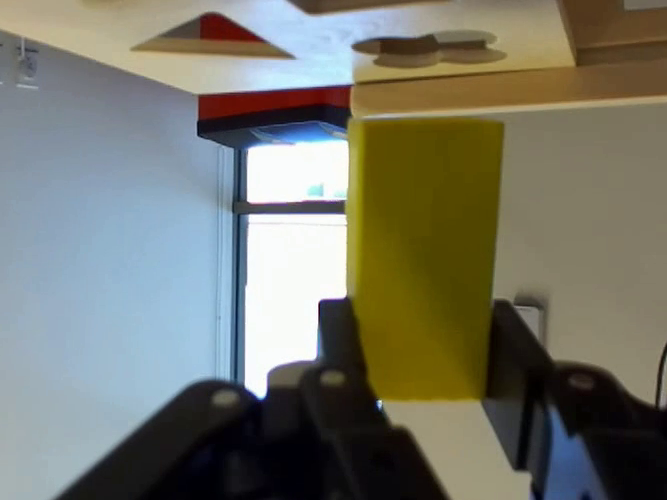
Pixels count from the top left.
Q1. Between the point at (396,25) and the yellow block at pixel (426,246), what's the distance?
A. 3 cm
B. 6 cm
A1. B.

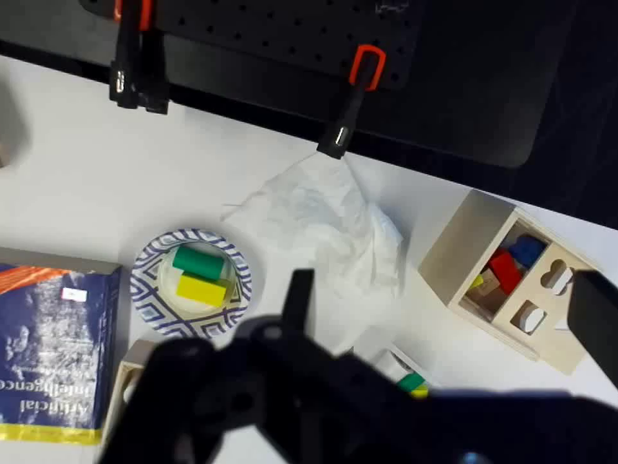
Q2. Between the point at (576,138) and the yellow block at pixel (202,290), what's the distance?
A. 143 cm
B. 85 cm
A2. A.

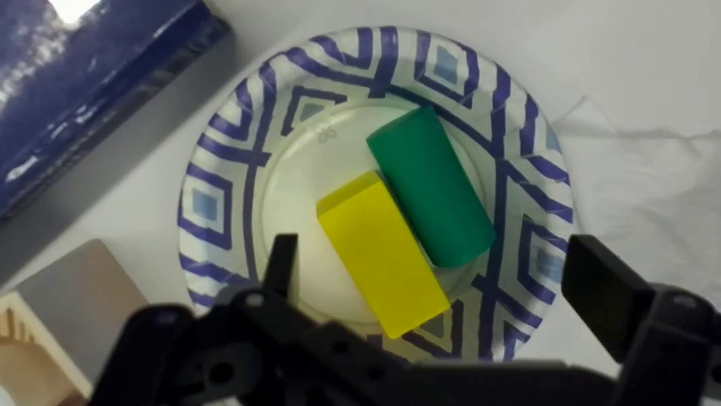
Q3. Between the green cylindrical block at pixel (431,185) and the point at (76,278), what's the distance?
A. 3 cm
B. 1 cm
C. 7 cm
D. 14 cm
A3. D.

